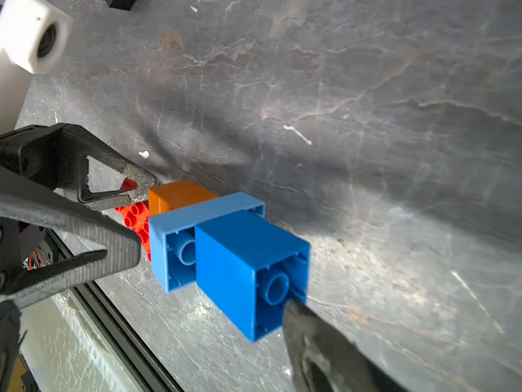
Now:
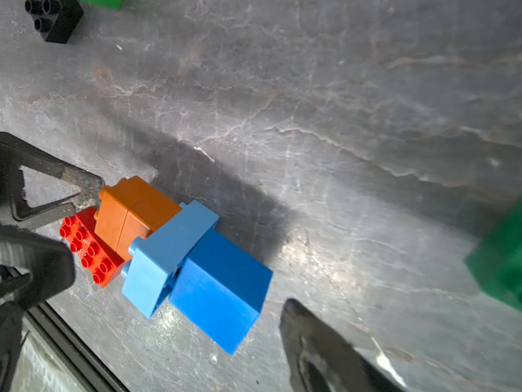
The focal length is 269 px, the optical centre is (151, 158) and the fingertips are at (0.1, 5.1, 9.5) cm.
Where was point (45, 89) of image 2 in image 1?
[105, 63]
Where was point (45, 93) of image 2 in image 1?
[104, 67]
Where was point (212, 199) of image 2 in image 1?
[304, 189]
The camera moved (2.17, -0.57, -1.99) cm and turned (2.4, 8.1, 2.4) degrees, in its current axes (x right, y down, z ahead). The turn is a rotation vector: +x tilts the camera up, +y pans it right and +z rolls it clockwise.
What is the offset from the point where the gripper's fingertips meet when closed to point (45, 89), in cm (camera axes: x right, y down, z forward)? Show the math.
In image 1: (105, 63)
Lens distortion: small
Corrected for the turn = (105, 63) rotated by (-2.4, -8.1, -2.4) degrees = (62, 75)
Shift in x = 62 - 45 = 17 px
Pixels from centre = 62 - 151 = -89 px
Depth = (focal length · move right - pixels from centre · move ahead) / shift = (269 · 2.17 - (-89) · (-1.99)) / 17 = (583.73 - 177.11) / 17 = 406.62 / 17 = 23.9 cm
Right of the camera ≈ -9.4 cm
Down from the camera ≈ -5.7 cm
From the fingertips = (right, down, depth) - fingertips = (-9.4, -5.7, 23.9) - (0.1, 5.1, 9.5) = (-9.5, -10.8, 14.4) cm
Between the fingers? no
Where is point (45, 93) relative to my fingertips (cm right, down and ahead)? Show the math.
In image 1: (104, 67)
Lens distortion: small
Corrected for the turn = (104, 67) rotated by (-2.4, -8.1, -2.4) degrees = (61, 79)
Shift in x = 61 - 45 = 16 px
Pixels from centre = 61 - 151 = -90 px
Depth = (focal length · move right - pixels from centre · move ahead) / shift = (269 · 2.17 - (-90) · (-1.99)) / 16 = (583.73 - 179.1) / 16 = 404.63 / 16 = 25.3 cm
Right of the camera ≈ -10.0 cm
Down from the camera ≈ -5.8 cm
From the fingertips = (right, down, depth) - fingertips = (-10.0, -5.8, 25.3) - (0.1, 5.1, 9.5) = (-10.1, -10.9, 15.8) cm
Between the fingers? no
